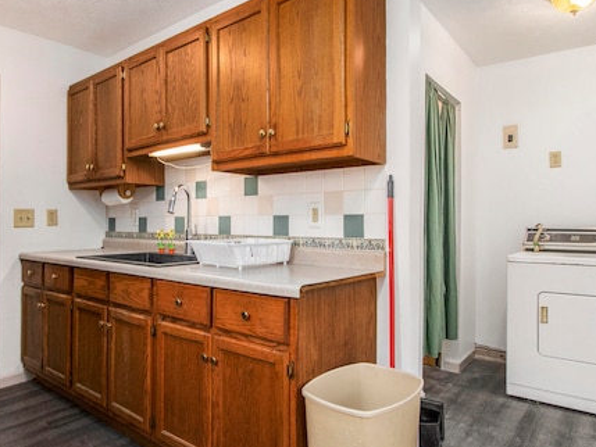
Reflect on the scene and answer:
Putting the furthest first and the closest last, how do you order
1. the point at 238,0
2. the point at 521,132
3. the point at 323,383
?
the point at 521,132 > the point at 238,0 > the point at 323,383

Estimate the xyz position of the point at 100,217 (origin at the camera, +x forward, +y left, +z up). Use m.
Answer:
(3.44, 1.59, 0.05)

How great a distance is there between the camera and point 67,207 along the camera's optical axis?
3.20m

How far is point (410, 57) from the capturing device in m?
1.92

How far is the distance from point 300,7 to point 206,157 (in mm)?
1151

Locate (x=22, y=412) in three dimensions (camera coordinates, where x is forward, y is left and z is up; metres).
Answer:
(2.40, 1.57, -1.08)

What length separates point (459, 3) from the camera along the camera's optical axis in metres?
2.64

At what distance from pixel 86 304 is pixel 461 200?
2.73m

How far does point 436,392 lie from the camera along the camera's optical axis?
2.83m

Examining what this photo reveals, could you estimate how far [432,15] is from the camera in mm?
2818

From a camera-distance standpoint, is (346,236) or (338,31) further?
(346,236)

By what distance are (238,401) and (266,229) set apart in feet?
3.38

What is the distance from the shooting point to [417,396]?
4.81 feet

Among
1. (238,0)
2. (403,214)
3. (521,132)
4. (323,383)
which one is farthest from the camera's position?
(521,132)

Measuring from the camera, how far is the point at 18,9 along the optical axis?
8.60 feet

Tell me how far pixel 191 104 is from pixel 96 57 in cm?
161

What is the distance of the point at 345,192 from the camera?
2098 mm

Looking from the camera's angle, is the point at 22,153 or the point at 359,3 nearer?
the point at 359,3

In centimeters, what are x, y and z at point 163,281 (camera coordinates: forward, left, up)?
(188, 59, -25)

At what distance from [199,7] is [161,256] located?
1.58 m

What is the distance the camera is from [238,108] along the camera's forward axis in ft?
6.86

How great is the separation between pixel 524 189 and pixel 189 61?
2683 mm

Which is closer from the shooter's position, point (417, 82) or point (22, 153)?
point (417, 82)
